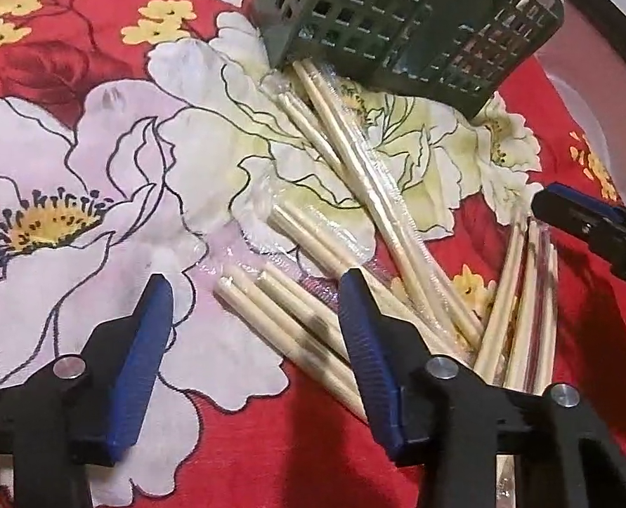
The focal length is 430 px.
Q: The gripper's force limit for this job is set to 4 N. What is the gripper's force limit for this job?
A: 4 N
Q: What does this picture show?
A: Black and blue gripper fingers are over a red floral cloth where several plastic-wrapped pairs of wooden chopsticks lie near a dark green perforated basket.
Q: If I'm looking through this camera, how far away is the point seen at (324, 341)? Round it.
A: 0.14 meters
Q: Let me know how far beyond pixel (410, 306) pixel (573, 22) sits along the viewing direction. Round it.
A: 0.33 meters
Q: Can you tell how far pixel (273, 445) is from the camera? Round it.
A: 0.12 meters
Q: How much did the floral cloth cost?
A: Can't tell from the photo.
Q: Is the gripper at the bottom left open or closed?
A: It is open.
